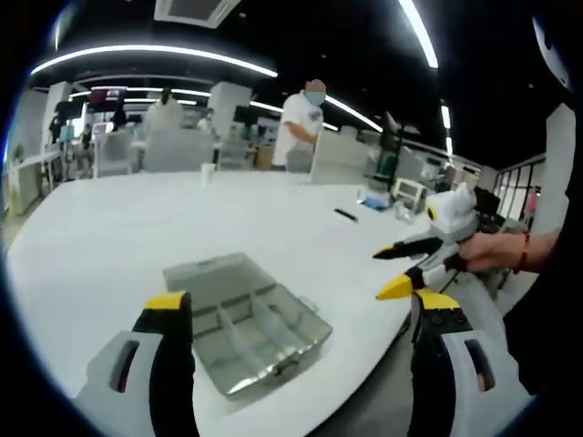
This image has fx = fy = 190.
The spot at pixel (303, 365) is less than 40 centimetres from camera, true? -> Yes.
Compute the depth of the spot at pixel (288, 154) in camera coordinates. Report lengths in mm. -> I'd estimate 1566 millimetres.
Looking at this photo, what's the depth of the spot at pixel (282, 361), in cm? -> Approximately 16.3 centimetres.
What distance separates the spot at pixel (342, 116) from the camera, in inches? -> Around 195.5 inches.
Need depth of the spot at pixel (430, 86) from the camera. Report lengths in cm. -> That's 248.3 centimetres.
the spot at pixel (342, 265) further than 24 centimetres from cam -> Yes.
